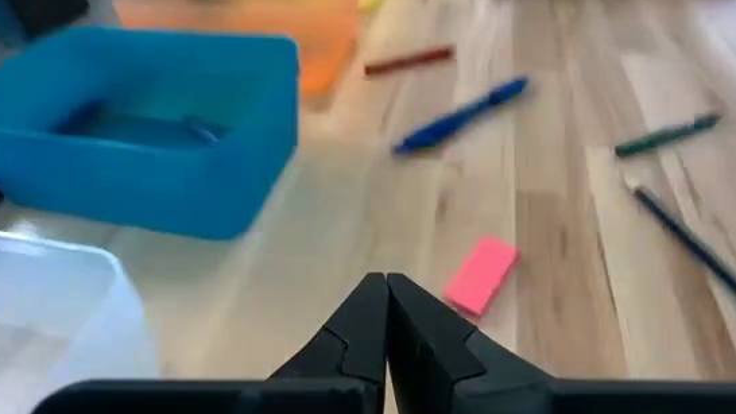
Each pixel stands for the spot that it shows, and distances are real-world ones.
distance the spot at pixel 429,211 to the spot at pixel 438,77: 157 millimetres
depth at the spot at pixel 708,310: 203 millimetres
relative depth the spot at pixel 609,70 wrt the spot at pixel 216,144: 165 millimetres
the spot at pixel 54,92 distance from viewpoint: 303 millimetres
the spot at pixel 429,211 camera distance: 256 millimetres
